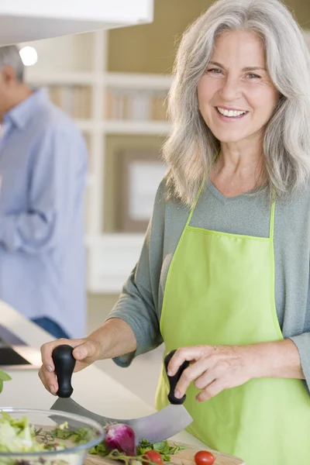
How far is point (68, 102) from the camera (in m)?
6.943
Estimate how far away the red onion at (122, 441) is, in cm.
157.5
